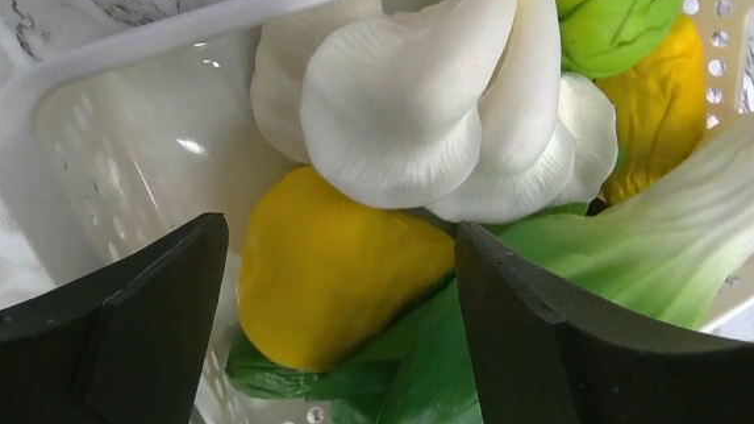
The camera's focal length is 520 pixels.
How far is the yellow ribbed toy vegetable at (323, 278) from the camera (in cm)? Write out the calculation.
Physical size ~ 6.0 cm
Edges: (245, 242), (398, 314)
Apparent size = sqrt((398 - 245)**2 + (314 - 242)**2) = 169 px
Distance from the camera = focal length * physical size / apparent size = 520 * 6.0 / 169 = 18.5 cm
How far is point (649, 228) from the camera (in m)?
0.189
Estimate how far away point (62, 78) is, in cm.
10.3
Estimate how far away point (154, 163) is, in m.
0.196
